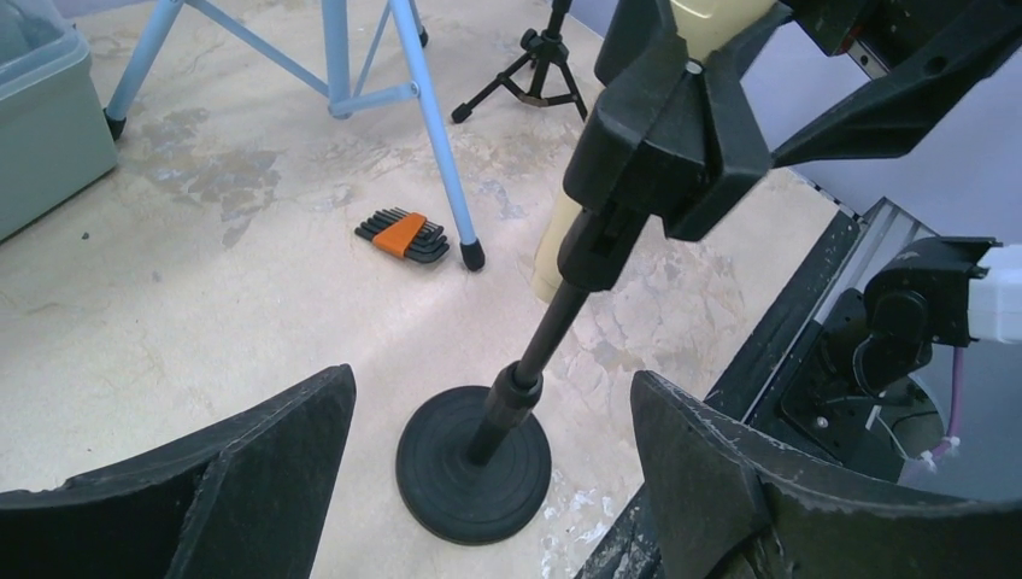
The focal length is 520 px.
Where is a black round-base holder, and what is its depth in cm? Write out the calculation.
Location: (470, 501)
Endpoints: (406, 426), (538, 510)
Size in the image = √((538 − 406)² + (510 − 426)²) = 156 px
Real size ≈ 10.8 cm
Depth = focal length × real size ÷ size in the image = 520 × 10.8 ÷ 156 = 36.0 cm
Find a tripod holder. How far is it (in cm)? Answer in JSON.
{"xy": [544, 47], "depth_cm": 53.1}
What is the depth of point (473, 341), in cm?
42.6
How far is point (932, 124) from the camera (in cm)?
27.1
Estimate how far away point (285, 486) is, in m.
0.103
